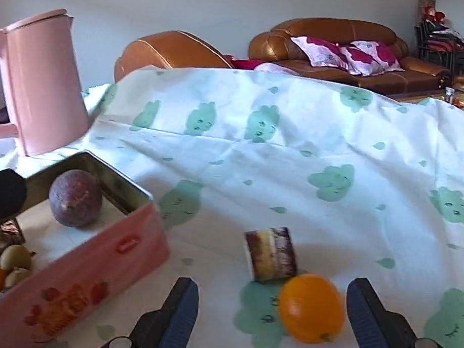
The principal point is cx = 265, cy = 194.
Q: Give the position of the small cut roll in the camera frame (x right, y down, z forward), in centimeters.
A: (0.0, 2.9, 18.5)
